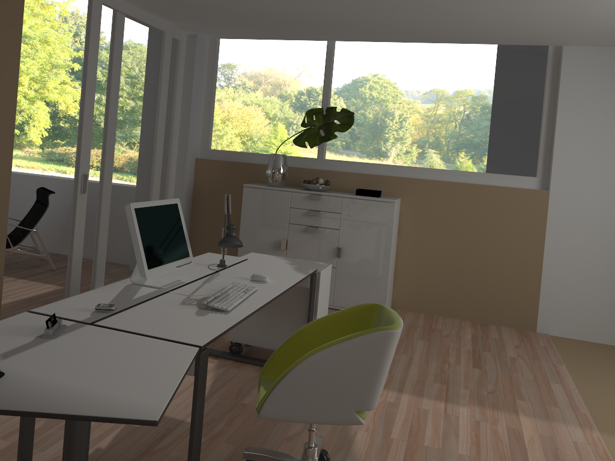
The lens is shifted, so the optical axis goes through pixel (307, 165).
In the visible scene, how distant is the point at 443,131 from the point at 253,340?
2.78 metres

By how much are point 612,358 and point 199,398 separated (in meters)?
3.79

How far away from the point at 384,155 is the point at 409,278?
1243mm

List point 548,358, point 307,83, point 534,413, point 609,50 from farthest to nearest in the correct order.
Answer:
1. point 307,83
2. point 609,50
3. point 548,358
4. point 534,413

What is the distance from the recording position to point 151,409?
1.47 m

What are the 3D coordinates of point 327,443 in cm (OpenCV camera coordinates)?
(10, 140, 266)

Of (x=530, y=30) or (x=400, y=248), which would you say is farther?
(x=400, y=248)

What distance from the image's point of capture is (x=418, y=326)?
472cm

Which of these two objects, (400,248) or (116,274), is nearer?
(116,274)

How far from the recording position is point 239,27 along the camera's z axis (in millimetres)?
5158

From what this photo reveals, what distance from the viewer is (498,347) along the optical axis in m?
4.32

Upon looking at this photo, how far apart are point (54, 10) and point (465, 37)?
10.7 meters

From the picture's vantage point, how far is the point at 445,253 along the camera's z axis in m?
5.08

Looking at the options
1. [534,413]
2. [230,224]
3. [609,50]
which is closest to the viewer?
[230,224]

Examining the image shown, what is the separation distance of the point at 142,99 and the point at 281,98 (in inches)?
57.7

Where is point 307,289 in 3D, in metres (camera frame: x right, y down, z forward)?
(0.00, 0.83, 3.51)

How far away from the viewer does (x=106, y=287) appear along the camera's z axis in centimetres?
263

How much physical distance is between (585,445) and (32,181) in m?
6.23

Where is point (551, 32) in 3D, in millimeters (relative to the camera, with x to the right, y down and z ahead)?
(2017, -1103, 4378)

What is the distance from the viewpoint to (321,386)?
2.00 m

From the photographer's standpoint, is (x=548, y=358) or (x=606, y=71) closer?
(x=548, y=358)

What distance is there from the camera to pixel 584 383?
3.73 metres

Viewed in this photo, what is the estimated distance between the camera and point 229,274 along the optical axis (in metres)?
3.12
